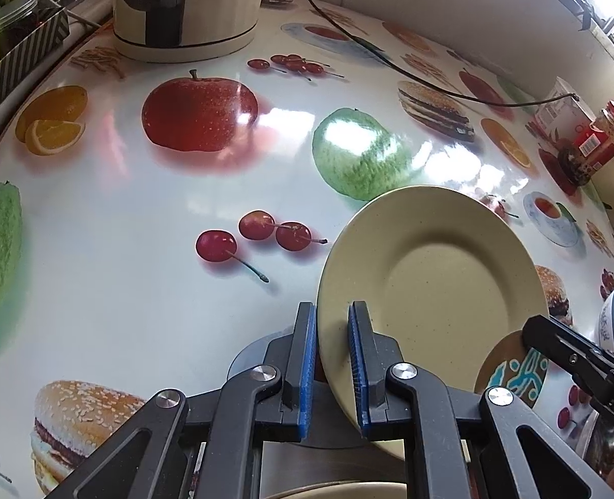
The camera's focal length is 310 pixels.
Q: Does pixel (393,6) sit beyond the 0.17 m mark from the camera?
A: Yes.
